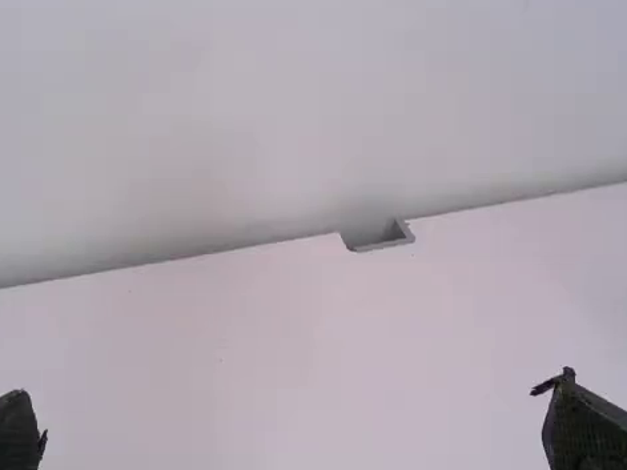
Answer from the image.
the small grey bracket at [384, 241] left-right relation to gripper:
right
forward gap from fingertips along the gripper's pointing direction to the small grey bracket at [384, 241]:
39cm
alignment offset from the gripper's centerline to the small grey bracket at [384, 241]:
10cm right, 17cm down
